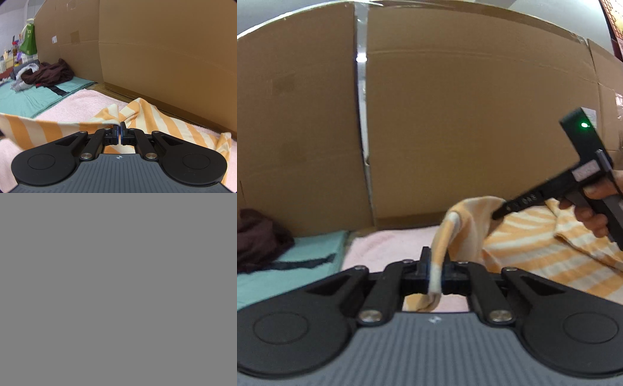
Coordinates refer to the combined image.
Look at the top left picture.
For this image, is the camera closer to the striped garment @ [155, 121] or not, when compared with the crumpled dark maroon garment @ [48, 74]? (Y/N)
Y

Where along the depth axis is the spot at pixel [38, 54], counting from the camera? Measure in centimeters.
70.7 cm

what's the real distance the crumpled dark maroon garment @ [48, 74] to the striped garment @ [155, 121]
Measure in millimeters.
477 mm

